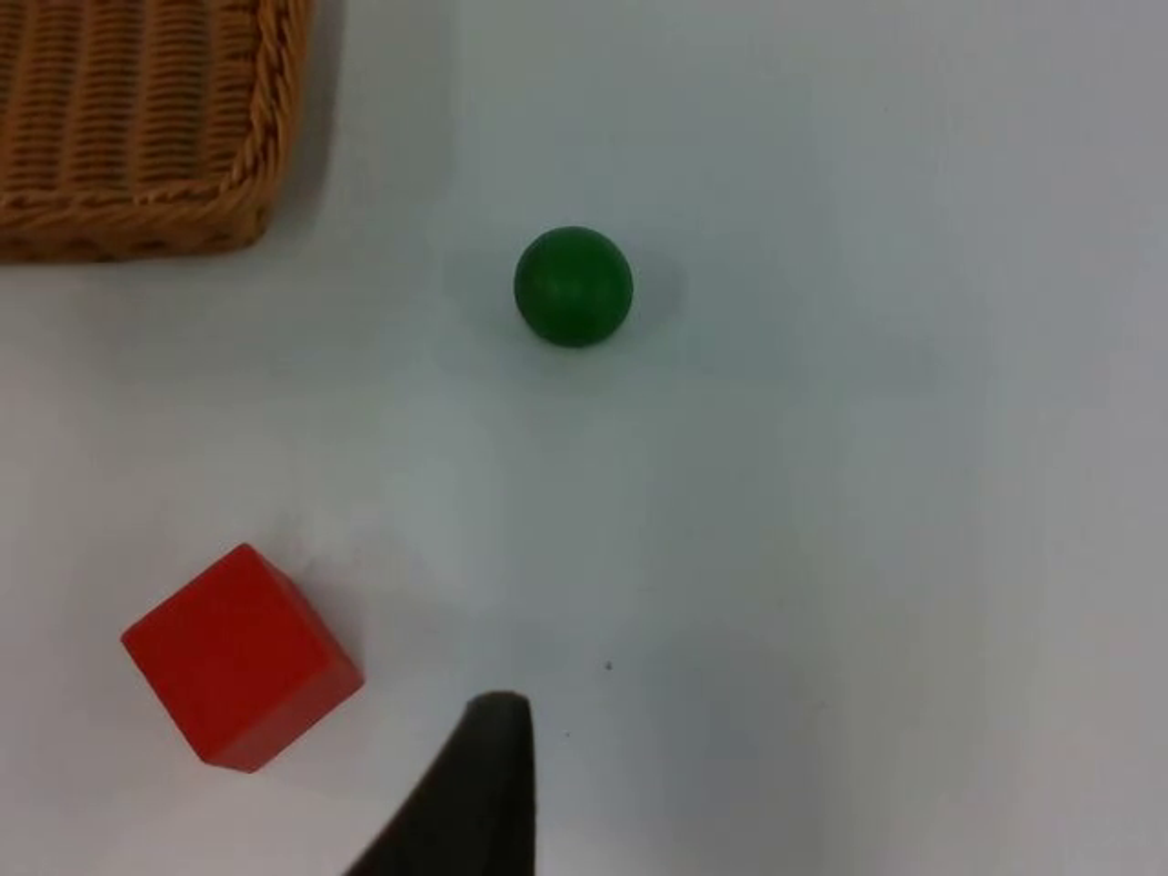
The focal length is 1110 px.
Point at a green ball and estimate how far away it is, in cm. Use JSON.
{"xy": [573, 285], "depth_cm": 39.6}
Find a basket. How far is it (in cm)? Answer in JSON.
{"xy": [238, 199], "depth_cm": 37.4}
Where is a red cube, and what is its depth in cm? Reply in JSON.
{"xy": [241, 657], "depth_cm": 34.1}
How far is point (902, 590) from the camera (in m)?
0.393
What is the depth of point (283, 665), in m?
0.340
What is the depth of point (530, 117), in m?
0.464
